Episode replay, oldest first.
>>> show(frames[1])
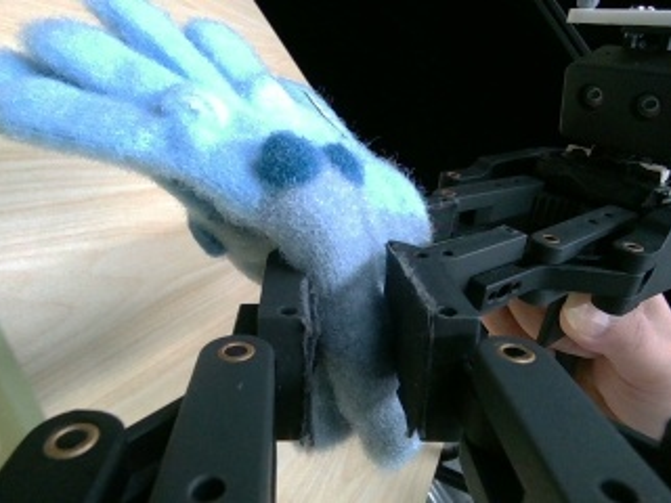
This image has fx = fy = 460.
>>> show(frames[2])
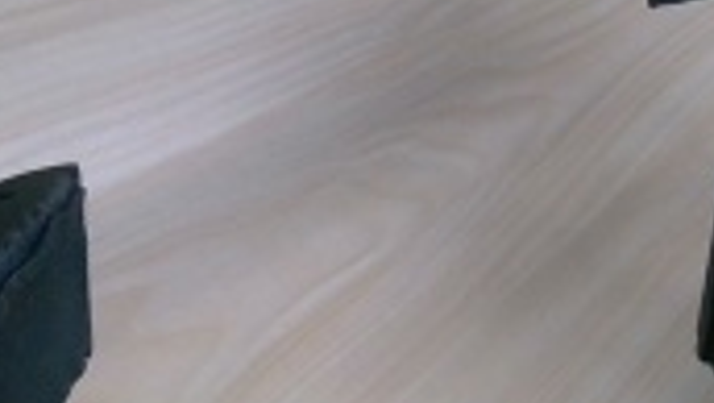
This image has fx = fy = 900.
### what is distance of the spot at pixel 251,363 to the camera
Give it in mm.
270

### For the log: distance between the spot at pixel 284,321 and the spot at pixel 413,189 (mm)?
80

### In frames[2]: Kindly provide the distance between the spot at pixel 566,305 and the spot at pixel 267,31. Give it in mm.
153

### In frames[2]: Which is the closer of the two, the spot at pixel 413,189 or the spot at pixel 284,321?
spot at pixel 284,321

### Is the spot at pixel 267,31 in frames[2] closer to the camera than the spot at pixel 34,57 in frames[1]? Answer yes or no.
No

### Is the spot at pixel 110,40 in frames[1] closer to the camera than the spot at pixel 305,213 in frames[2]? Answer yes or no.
Yes

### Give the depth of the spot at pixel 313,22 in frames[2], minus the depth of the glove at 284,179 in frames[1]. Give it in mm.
261

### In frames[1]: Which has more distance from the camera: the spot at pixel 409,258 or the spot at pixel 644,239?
spot at pixel 644,239

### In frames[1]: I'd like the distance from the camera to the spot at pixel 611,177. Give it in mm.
168

